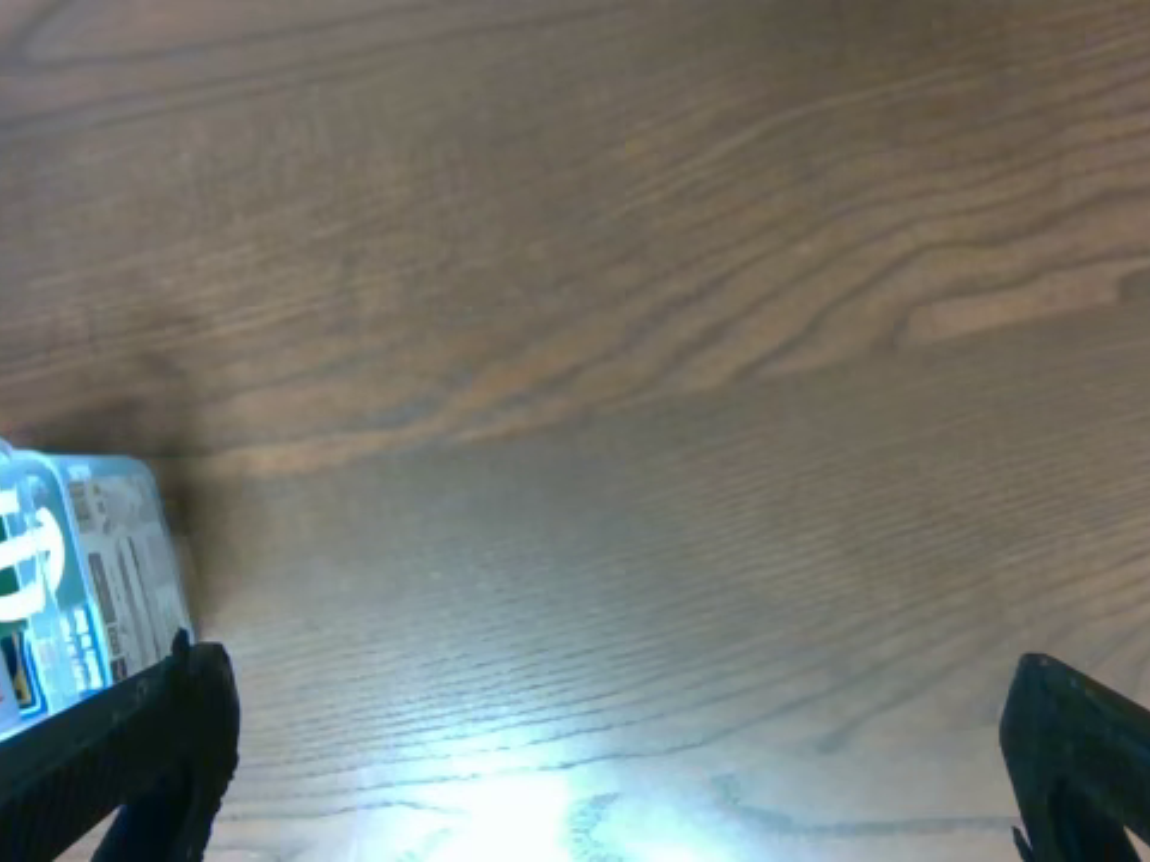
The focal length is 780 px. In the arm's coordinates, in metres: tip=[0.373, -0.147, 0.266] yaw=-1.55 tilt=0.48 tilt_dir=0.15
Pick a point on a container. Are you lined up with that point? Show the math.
Container: pixel (20, 583)
Going straight down, the gripper lands at: (661, 527)
Error right in the image ~ -0.271 m
Error up in the image ~ -0.022 m
Image right, in the arm's axes = (cos(yaw), sin(yaw)) = (cos(-1.55), sin(-1.55)) = (0.021, -1.000)
Image up, in the arm's axes = (-sin(yaw), cos(yaw)) = (1.000, 0.021)
Move = error right * image right + error up * image up = -0.271 * (0.021, -1.000) + (-0.022) * (1.000, 0.021) = (-0.028, 0.271) m
Goal = tip + move = (0.373, -0.147) + (-0.028, 0.271) = (0.345, 0.124) m
Distance to move = sqrt((-0.028)**2 + 0.271**2) = 0.272 m
Lined up (within 0.02 m)? 0.272 >= 0.02, so no
